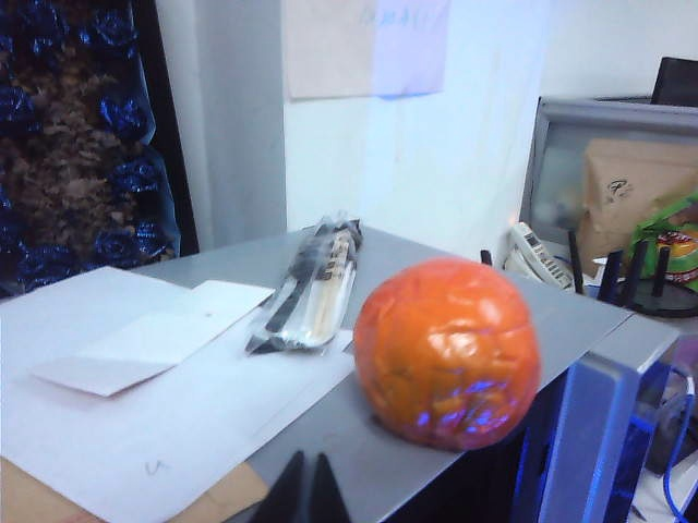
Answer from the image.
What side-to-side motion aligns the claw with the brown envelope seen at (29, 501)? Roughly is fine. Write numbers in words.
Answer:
eleven centimetres to the left
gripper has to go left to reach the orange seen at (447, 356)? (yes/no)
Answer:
no
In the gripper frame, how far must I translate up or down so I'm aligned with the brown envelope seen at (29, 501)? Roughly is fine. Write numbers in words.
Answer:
eight centimetres down
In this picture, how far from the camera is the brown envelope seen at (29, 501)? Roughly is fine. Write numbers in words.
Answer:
seventeen centimetres
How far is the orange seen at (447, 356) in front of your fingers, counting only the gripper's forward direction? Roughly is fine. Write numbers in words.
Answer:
seven centimetres
